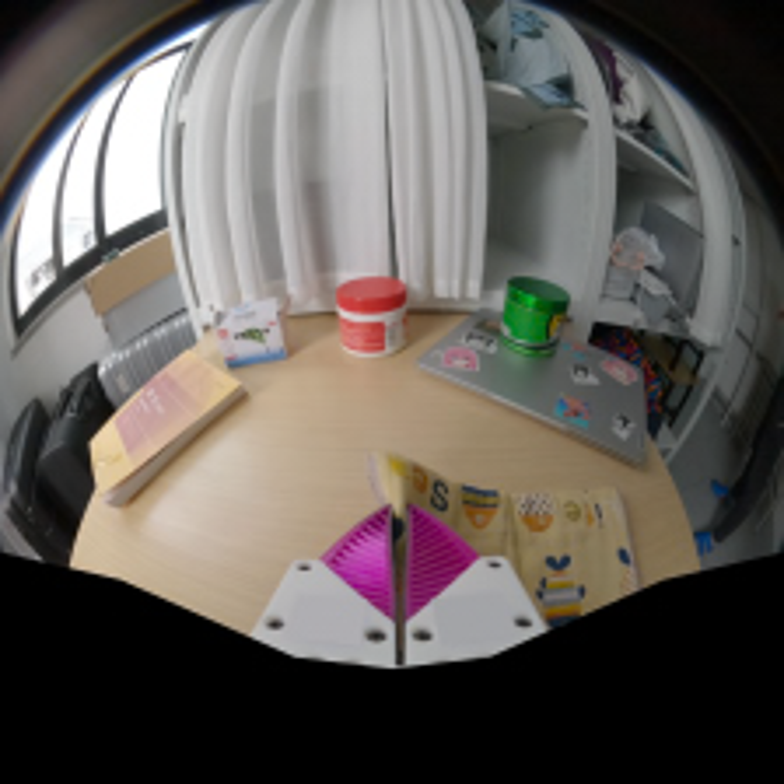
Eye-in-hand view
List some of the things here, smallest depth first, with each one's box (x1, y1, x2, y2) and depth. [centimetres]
1. silver laptop: [416, 312, 648, 466], 32.3 cm
2. yellow book: [91, 350, 245, 504], 33.8 cm
3. green jar: [500, 276, 570, 357], 34.9 cm
4. white jar with red lid: [336, 276, 406, 357], 37.5 cm
5. small white box: [217, 298, 287, 368], 39.4 cm
6. small white box: [602, 262, 640, 301], 48.5 cm

